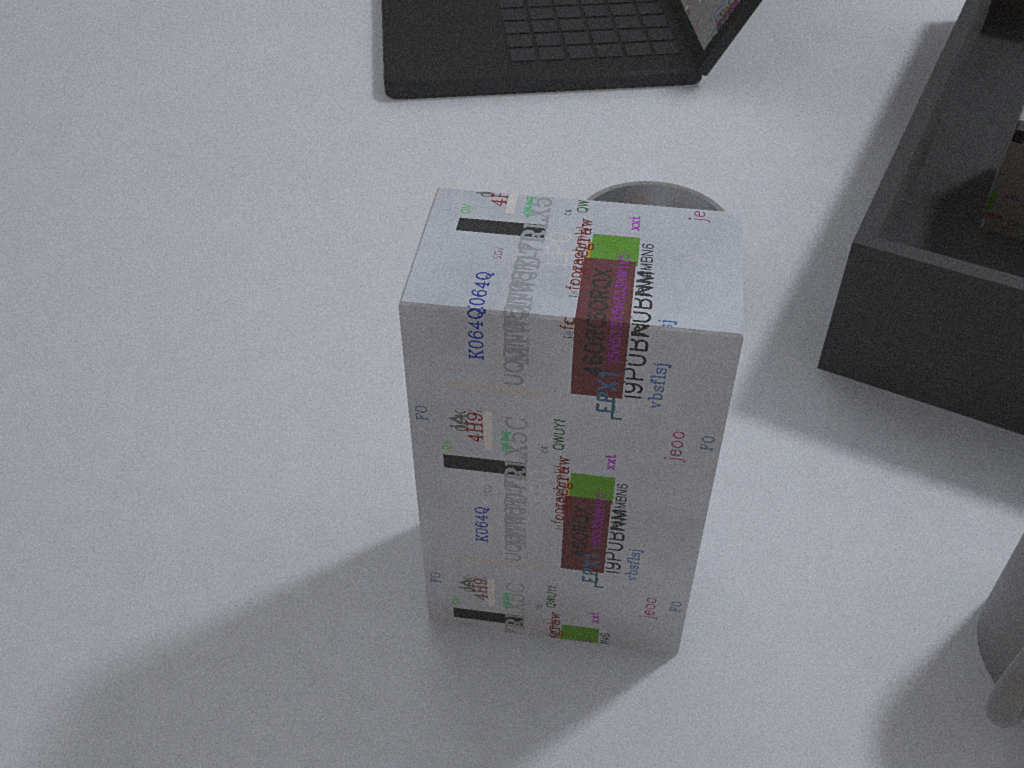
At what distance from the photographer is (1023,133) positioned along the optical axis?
0.528 meters

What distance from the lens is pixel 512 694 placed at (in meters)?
0.390

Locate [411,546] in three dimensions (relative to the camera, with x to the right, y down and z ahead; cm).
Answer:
(-4.1, 6.6, 43.7)

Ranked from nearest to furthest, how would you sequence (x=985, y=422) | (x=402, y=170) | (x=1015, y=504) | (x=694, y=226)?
(x=694, y=226)
(x=1015, y=504)
(x=985, y=422)
(x=402, y=170)

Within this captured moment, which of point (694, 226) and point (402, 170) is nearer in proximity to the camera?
point (694, 226)

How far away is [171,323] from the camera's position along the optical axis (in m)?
0.533

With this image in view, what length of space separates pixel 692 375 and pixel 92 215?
420mm

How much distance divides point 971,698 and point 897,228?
282 mm

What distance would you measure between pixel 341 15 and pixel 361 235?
26.2 cm

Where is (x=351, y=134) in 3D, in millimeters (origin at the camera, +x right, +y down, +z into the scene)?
(-98, -153, 656)

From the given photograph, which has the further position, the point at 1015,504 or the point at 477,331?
the point at 1015,504

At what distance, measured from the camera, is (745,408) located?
1.614 ft

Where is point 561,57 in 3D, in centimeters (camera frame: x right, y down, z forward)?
(3.2, -21.2, 69.7)

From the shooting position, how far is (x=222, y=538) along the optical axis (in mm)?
439

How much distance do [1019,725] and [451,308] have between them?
10.15 inches

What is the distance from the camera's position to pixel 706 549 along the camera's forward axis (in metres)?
0.436

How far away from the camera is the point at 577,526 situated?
1.167ft

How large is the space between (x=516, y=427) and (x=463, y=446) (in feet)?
0.066

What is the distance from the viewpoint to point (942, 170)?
2.045ft

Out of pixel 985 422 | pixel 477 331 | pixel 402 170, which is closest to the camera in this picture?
pixel 477 331

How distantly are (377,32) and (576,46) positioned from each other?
14.4cm

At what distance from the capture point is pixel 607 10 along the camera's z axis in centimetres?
74.7
